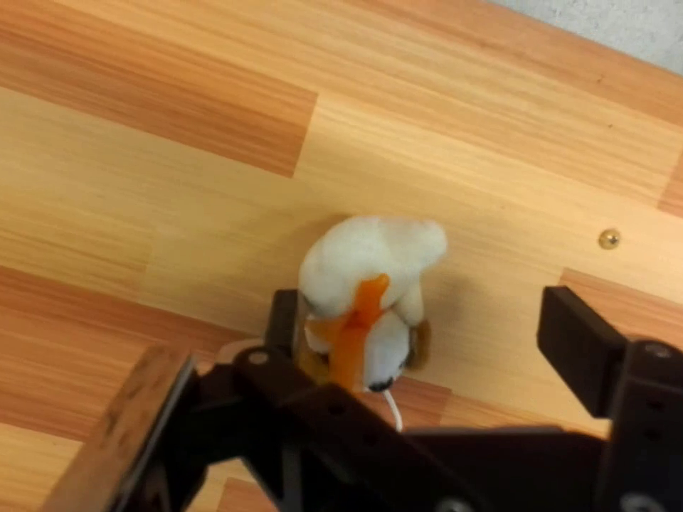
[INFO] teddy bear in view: yes
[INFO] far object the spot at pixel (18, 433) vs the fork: not in frame
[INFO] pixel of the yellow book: not in the image
